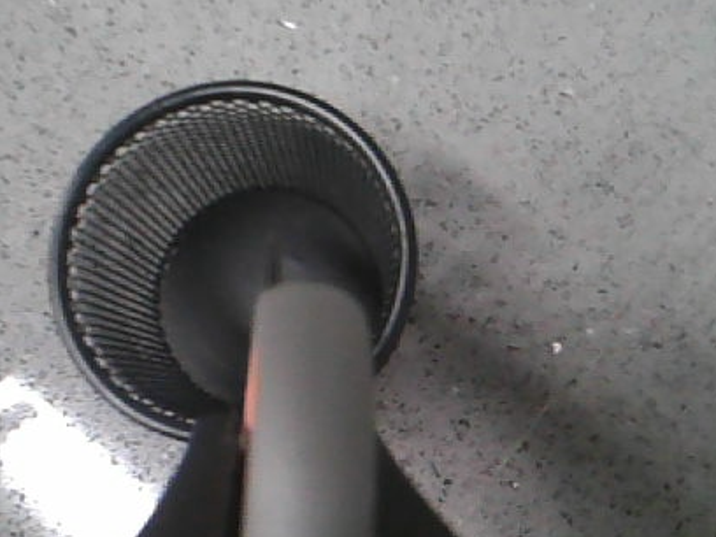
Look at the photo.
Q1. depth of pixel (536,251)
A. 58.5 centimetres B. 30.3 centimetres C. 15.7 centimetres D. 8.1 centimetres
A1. B

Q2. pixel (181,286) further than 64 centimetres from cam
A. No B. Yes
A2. A

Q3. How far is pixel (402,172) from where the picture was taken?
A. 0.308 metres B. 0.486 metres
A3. A

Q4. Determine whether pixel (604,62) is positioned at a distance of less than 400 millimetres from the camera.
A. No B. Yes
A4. B

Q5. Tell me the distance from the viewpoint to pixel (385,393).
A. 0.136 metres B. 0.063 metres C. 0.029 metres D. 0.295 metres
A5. D

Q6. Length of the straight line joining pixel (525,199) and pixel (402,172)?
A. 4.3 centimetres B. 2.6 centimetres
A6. A

